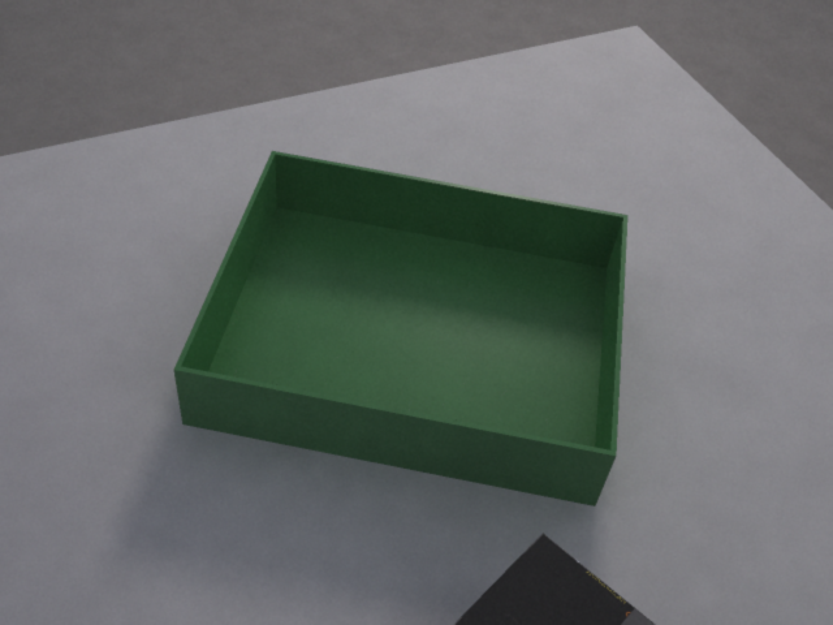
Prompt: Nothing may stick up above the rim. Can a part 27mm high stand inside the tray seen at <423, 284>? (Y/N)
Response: Y.

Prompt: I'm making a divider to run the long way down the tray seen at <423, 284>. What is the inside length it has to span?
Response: 264mm.

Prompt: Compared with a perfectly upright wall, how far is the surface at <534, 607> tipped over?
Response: 90 deg.

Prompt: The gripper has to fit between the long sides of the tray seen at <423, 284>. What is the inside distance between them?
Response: 211mm.

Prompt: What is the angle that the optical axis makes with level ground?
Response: 48 deg.

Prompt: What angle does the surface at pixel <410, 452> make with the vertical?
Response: 0 deg.

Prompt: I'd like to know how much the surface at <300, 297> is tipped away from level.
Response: 0 deg.

